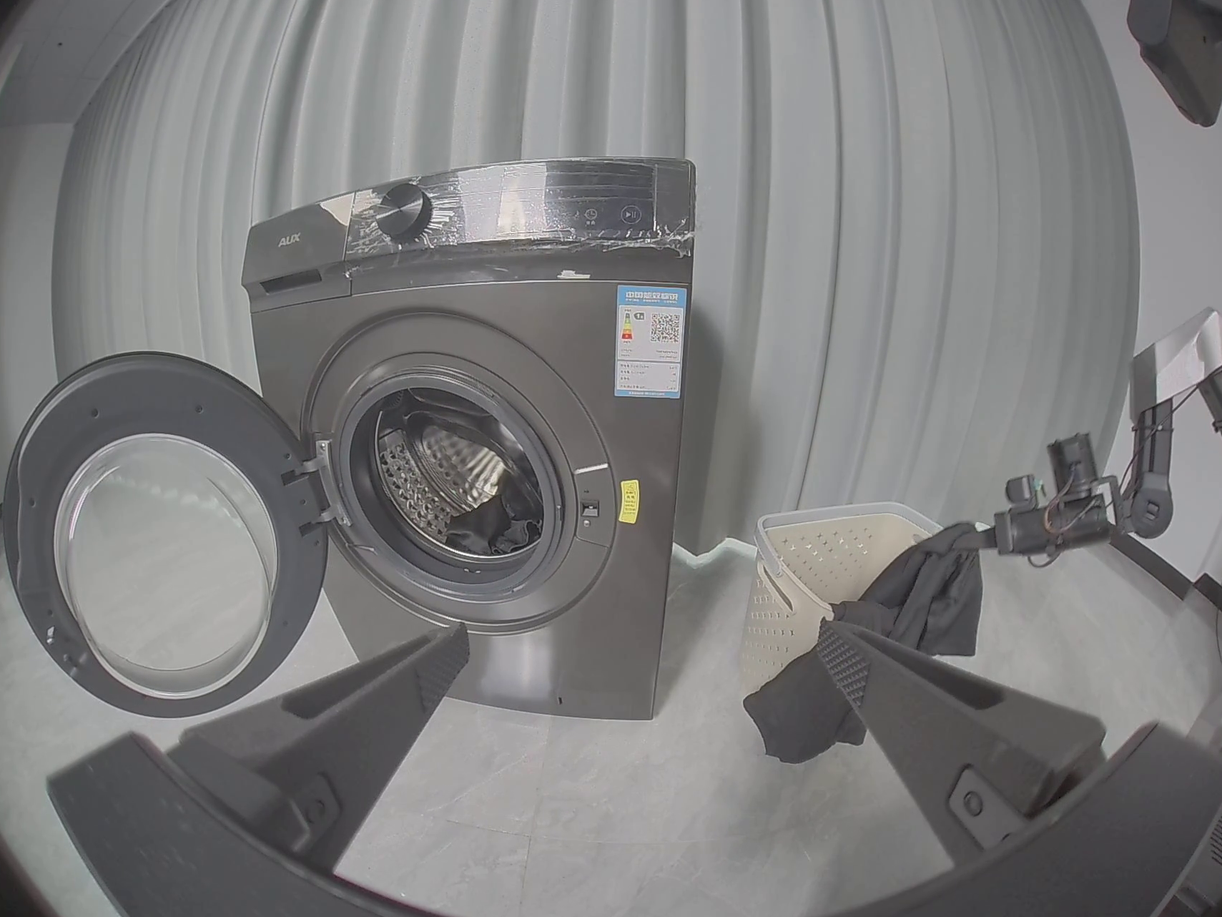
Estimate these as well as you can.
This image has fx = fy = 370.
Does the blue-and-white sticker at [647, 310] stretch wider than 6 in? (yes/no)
No

